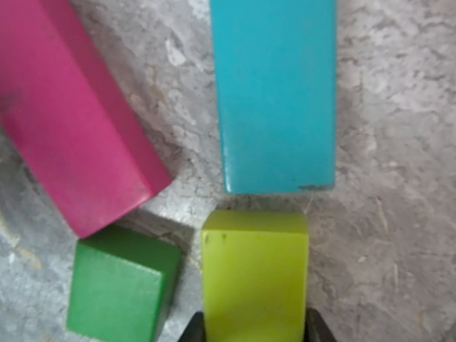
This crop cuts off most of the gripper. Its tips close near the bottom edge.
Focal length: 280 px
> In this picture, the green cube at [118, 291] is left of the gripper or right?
left
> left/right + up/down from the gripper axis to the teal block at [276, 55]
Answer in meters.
right 0.004 and up 0.081
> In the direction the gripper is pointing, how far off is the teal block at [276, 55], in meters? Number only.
0.007
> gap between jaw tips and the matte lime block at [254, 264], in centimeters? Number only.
3.4
